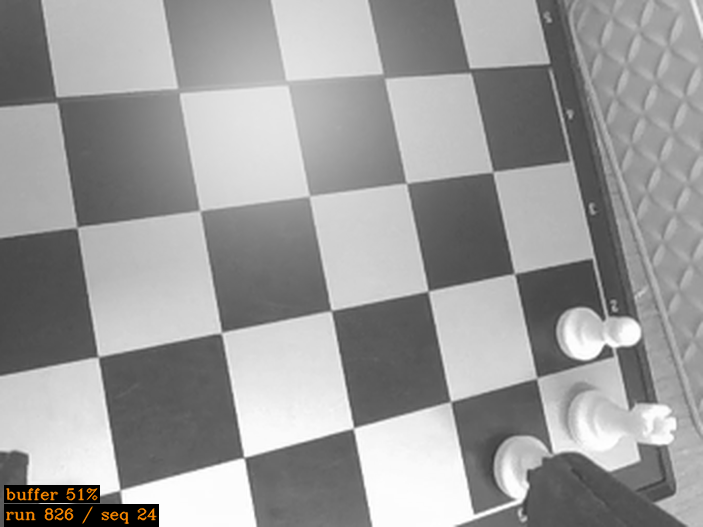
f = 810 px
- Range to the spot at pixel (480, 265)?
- Roughly 24.5 centimetres.
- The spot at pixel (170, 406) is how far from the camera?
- Roughly 19.7 centimetres.
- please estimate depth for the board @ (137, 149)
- Roughly 20.0 centimetres.
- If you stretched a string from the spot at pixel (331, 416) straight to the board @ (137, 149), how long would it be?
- Roughly 8.6 centimetres.
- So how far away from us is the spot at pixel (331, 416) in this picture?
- Roughly 21.6 centimetres.
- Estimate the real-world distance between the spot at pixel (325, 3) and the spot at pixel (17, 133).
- Roughly 9.6 centimetres.
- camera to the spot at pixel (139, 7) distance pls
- Roughly 20.4 centimetres.
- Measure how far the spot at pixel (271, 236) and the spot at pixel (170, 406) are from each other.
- Roughly 5.1 centimetres.
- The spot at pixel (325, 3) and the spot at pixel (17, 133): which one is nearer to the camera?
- The spot at pixel (17, 133).
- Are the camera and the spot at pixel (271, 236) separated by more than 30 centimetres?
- Nope.
